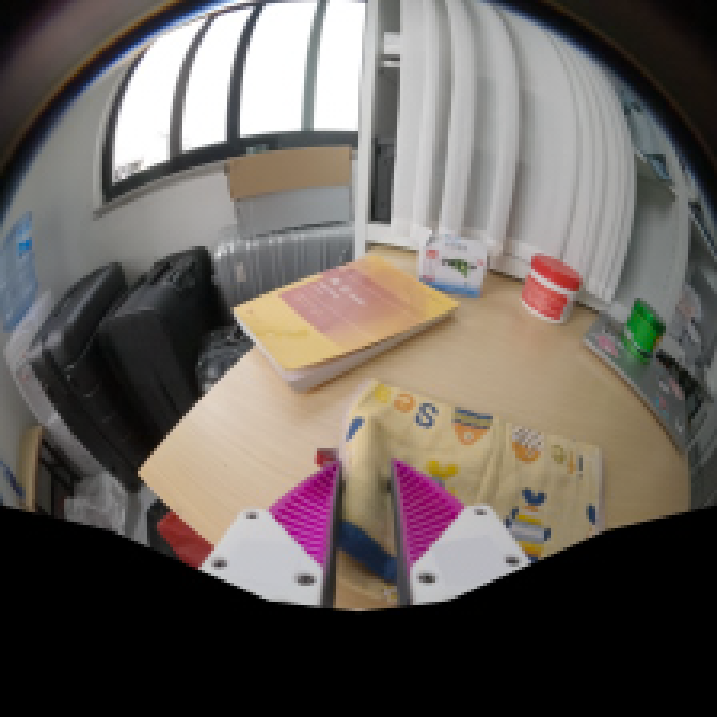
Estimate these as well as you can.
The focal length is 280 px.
(1) Straight-line distance, pixel column 180, row 260 to pixel column 475, row 568? Report lengths in millimetres. Reply in plain English.
Solution: My estimate is 924 mm.
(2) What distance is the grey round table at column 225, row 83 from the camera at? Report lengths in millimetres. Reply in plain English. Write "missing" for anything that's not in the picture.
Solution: missing
(3) Does pixel column 241, row 222 appear deeper in the image than the black suitcase at column 129, row 347? Yes or no? Write "missing" for anything that's not in the picture.
Solution: yes
(4) Is a small container in the frame? Yes or no?
Solution: yes
(5) Is pixel column 420, row 280 nearer than 200 mm to the camera or not? Yes or no?
Solution: no
(6) Verify: the red cup has smaller depth from the camera than pixel column 404, row 264. Yes or no? Write "missing" for anything that's not in the picture.
Solution: yes
